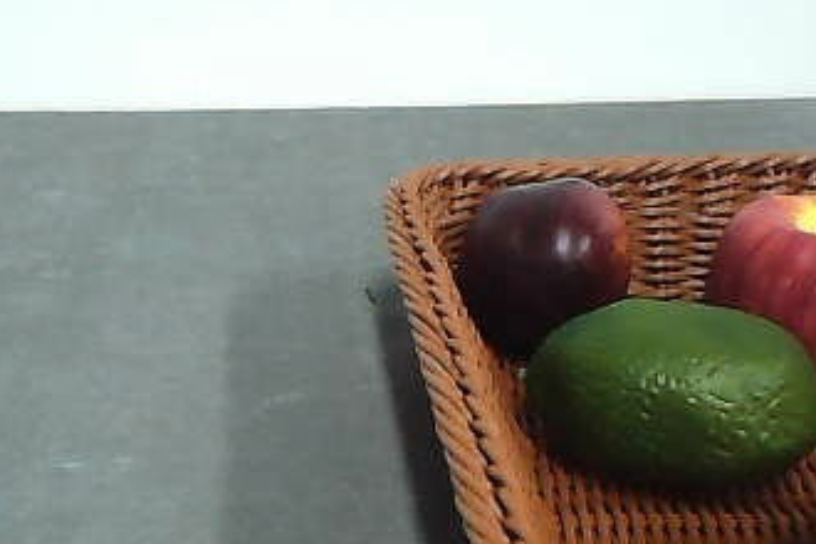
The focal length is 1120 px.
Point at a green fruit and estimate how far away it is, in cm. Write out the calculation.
Position in the image: (676, 394)
Edges: (670, 484), (685, 302)
Apparent span = √((685 - 670)² + (484 - 302)²) = 183 px
Actual span ≈ 5.4 cm
Distance from the camera = focal length · actual span / apparent span = 1120 · 5.4 / 183 = 33.0 cm
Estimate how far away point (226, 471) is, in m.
0.37
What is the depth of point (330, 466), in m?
0.37
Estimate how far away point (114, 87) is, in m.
0.68
